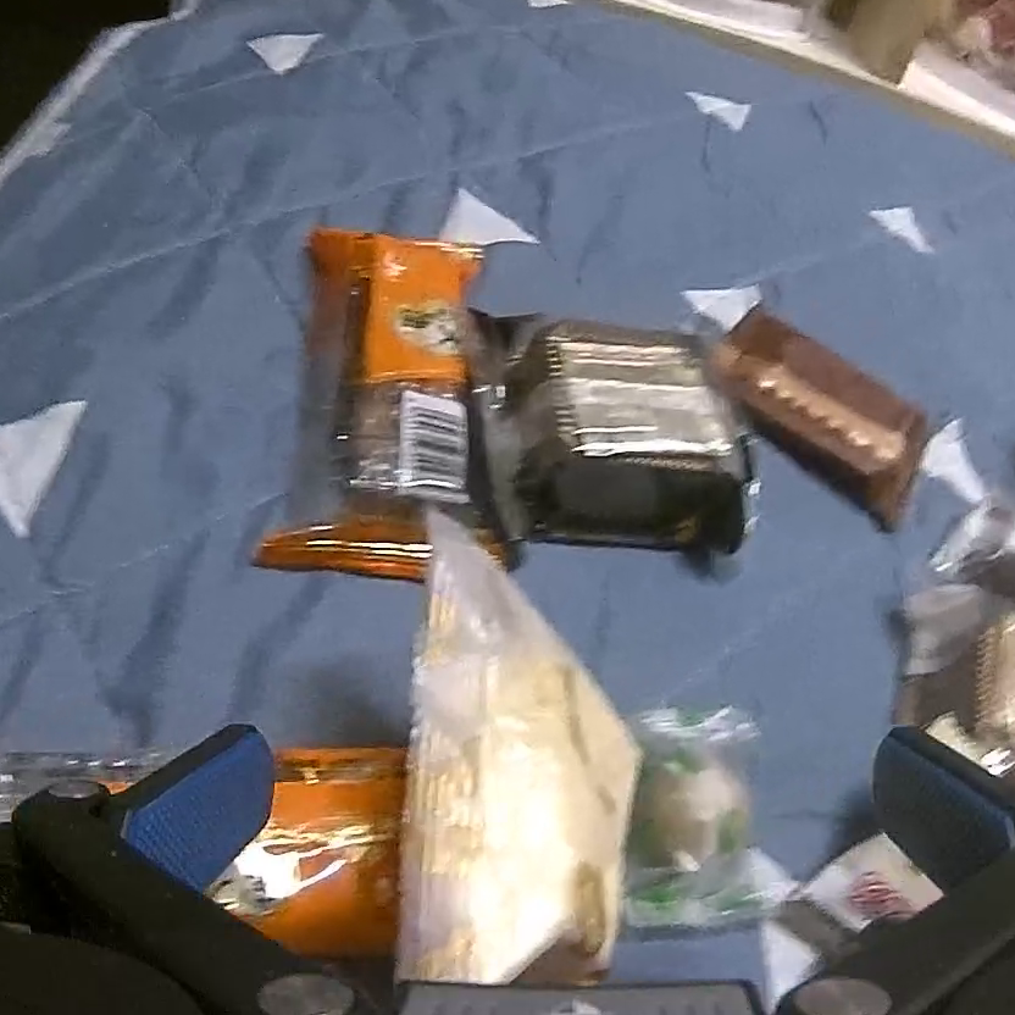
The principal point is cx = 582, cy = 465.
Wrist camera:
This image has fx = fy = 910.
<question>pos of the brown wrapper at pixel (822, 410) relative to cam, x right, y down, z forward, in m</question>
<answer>(0.087, -0.038, 0.309)</answer>
